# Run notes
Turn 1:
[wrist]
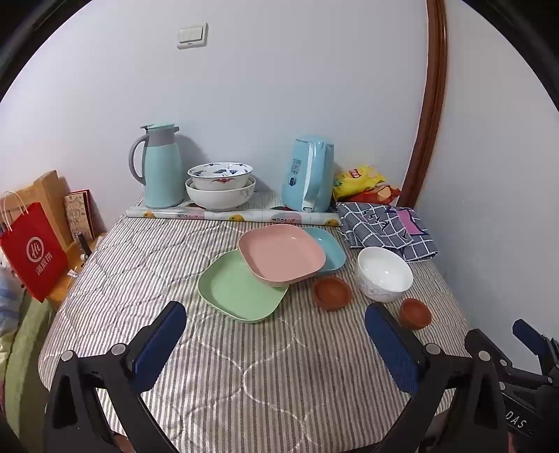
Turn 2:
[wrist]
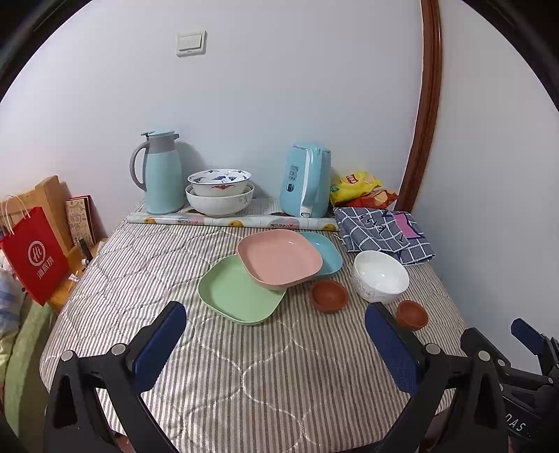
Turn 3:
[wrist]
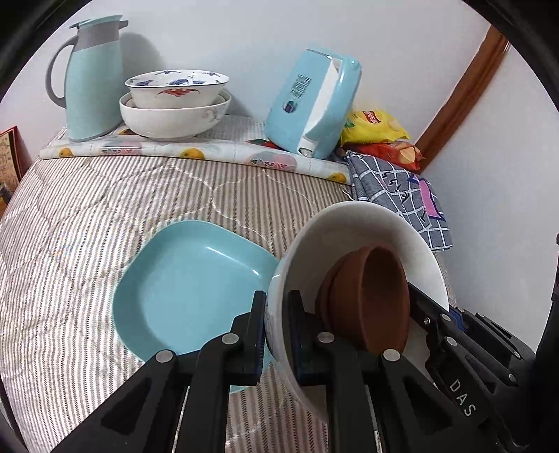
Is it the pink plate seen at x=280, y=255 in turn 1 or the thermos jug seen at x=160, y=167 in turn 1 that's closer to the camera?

The pink plate

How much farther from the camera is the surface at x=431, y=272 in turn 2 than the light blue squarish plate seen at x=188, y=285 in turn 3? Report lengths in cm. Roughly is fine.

29 cm

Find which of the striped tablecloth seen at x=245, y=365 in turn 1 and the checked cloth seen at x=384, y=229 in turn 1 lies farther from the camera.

The checked cloth

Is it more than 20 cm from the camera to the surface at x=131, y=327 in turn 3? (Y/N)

N

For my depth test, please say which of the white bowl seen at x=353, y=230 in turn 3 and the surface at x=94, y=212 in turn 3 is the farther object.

The surface at x=94, y=212 in turn 3

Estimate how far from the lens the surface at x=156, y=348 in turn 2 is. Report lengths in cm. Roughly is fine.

About 7 cm

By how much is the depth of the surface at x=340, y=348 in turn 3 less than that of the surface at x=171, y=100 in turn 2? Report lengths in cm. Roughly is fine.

43 cm

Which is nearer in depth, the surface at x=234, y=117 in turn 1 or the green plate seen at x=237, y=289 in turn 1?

The green plate seen at x=237, y=289 in turn 1

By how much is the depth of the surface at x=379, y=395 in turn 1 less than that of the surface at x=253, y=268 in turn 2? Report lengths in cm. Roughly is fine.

16 cm

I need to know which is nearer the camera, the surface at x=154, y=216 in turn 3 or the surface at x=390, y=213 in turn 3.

The surface at x=390, y=213 in turn 3

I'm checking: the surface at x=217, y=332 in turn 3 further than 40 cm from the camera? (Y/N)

N

